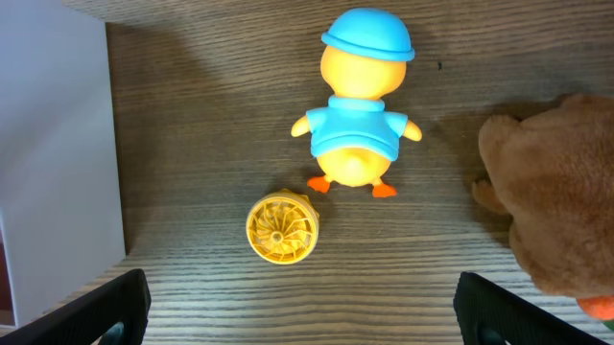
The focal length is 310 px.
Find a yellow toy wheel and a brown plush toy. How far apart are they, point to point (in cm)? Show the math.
Yellow toy wheel: at (283, 228), depth ≈ 21.7 cm
Brown plush toy: at (556, 202), depth ≈ 15.0 cm
Difference across the image ≈ 14.0 cm
Depth difference = 21.7 - 15.0 = 6.7 cm
Distance = √(difference across the image² + depth difference²) = √(14.0² + 6.7²) = 15.5 cm
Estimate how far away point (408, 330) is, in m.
0.24
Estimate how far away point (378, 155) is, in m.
0.18
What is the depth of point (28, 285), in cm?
17.1
